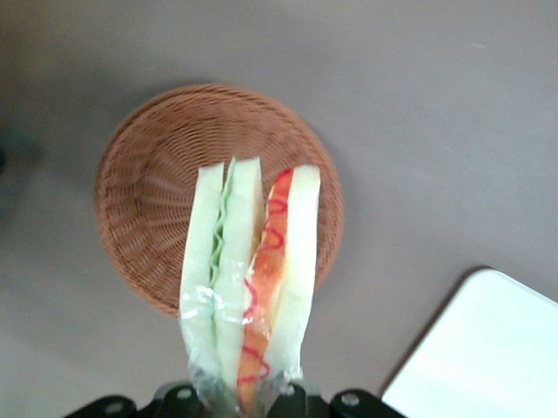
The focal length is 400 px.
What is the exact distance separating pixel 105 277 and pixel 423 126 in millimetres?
465

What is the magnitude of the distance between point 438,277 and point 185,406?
0.469 metres

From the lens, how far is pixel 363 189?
19.32 inches

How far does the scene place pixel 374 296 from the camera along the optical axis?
52.3cm

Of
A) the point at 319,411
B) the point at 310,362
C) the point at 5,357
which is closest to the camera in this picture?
the point at 319,411

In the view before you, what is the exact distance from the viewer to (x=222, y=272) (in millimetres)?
134

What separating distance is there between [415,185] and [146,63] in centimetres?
35.9

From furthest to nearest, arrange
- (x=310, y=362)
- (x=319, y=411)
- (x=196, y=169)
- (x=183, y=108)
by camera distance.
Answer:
(x=310, y=362) → (x=196, y=169) → (x=183, y=108) → (x=319, y=411)

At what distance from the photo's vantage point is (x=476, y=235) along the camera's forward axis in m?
0.490

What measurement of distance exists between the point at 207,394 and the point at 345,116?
0.402 meters

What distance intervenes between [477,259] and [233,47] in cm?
40.3

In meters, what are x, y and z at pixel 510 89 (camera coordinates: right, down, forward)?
(0.271, -0.140, 0.445)

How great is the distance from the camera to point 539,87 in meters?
0.442

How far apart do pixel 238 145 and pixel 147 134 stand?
0.106 meters

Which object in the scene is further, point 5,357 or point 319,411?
point 5,357

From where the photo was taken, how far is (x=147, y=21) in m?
0.469

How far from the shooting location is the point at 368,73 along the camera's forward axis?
1.501 ft

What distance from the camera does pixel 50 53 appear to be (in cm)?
48.9

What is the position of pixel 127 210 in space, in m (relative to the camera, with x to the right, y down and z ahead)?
(-0.189, 0.002, 0.503)

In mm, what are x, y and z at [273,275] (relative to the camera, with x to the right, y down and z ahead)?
(-2, 22, 131)

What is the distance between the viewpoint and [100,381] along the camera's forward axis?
1.959 feet

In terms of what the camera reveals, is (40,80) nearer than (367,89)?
No

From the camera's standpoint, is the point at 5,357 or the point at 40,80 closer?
the point at 40,80
